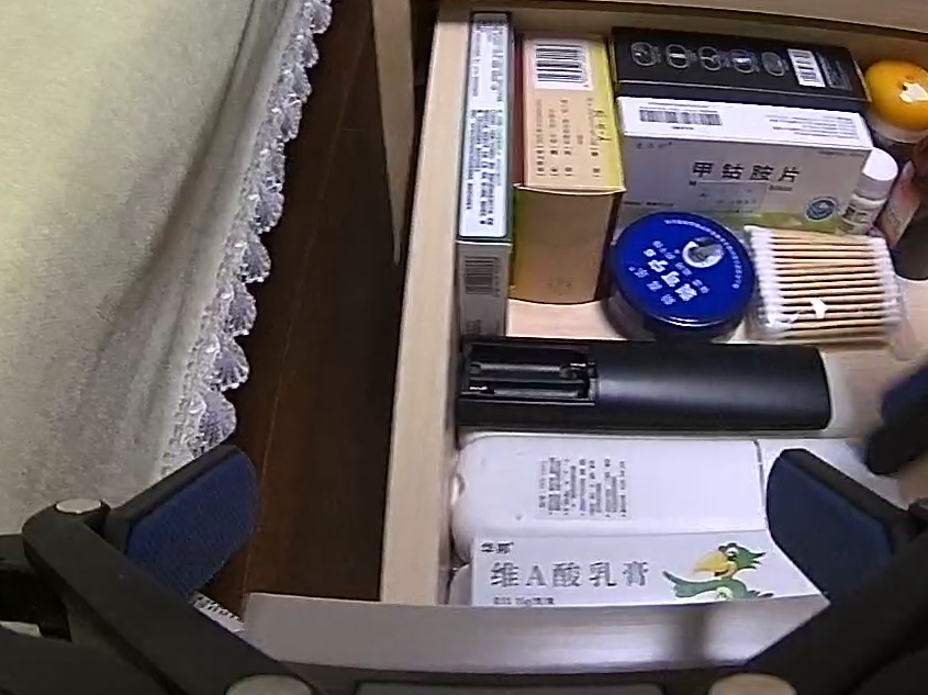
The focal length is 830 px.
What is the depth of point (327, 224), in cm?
82.8
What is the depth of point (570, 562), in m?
0.221
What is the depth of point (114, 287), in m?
0.397
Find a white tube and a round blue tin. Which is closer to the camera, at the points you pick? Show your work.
White tube: at (612, 493), depth ≈ 25.7 cm
Round blue tin: at (677, 279), depth ≈ 32.7 cm
Depths: 25.7 < 32.7
Closer: white tube
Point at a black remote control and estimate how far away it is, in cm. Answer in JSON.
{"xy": [637, 388], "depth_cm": 28.7}
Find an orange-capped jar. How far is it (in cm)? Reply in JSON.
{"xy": [903, 92], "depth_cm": 34.0}
